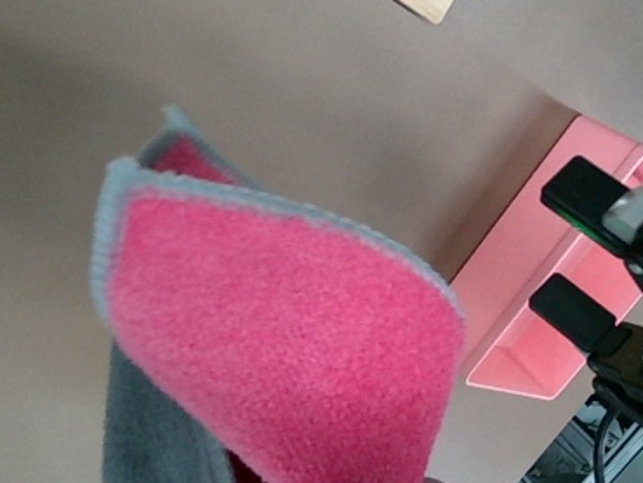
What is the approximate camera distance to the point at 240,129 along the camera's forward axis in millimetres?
544

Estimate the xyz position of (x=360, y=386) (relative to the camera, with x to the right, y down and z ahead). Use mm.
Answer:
(8, 31, 141)

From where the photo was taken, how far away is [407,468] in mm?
144

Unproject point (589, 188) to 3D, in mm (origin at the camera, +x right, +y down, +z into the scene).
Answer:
(128, -26, 313)

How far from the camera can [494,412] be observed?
1.131 metres

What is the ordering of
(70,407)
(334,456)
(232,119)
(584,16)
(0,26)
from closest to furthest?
(334,456) < (0,26) < (232,119) < (70,407) < (584,16)

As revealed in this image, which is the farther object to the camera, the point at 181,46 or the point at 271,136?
the point at 271,136

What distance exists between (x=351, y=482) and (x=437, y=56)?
51.7 centimetres

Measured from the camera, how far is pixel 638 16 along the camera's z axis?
71.2cm

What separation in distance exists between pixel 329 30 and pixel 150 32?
136mm

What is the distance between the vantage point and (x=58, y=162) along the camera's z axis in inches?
19.20

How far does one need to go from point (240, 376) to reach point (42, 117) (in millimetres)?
378

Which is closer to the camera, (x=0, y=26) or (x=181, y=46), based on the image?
(x=0, y=26)

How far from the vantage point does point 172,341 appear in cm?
14.2

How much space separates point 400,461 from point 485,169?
61.4cm

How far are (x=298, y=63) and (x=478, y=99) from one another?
0.208 m

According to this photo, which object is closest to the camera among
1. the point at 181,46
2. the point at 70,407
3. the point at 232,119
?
the point at 181,46

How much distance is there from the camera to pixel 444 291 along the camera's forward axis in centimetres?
14.9

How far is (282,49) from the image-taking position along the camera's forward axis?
52.5 cm

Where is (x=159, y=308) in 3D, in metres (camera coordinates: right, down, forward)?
(-0.033, 0.014, 0.142)

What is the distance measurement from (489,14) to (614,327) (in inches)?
13.34

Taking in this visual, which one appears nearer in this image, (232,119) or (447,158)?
(232,119)

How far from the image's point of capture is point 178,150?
18.8cm
